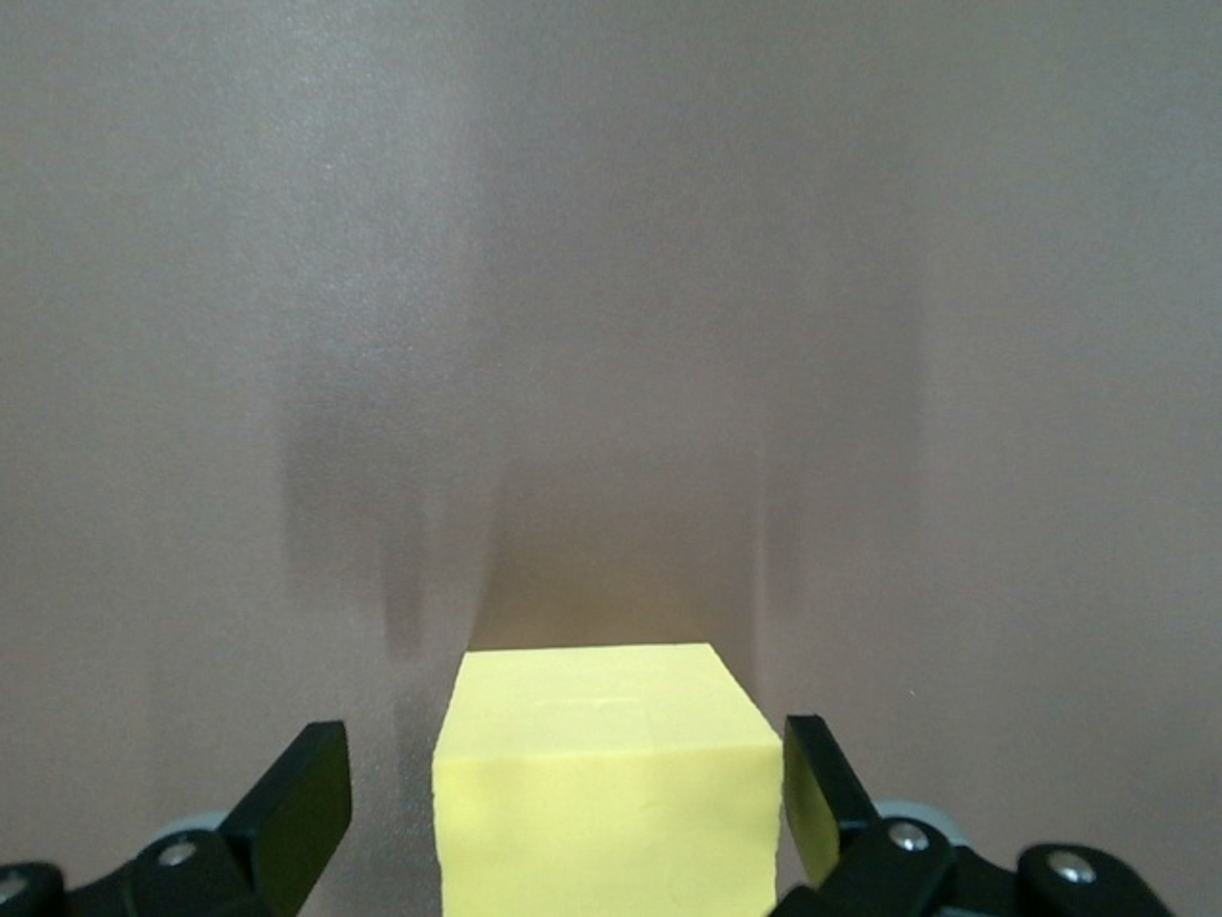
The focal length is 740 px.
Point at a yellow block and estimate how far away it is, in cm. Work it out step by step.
Location: (608, 774)
Edges: (434, 780), (779, 780)
Size in pixels = 779 − 434 = 345 px
Real size ≈ 6.1 cm
Depth = focal length × real size / size in pixels = 740 × 6.1 / 345 = 13.1 cm
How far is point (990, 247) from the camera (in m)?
0.193
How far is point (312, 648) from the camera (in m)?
0.180
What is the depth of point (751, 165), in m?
0.185
